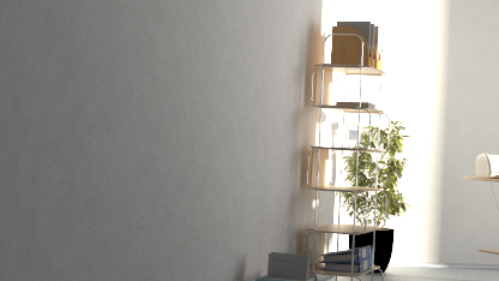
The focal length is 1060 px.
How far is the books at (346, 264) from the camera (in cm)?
660.3
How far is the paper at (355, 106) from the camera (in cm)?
678.0
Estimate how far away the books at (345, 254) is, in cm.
661.0
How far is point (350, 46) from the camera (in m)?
6.599
